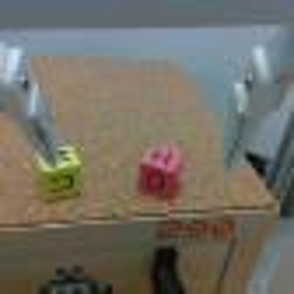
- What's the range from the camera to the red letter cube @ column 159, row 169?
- Estimated at 342 mm.
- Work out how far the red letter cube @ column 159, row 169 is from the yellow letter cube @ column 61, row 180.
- About 89 mm apart.
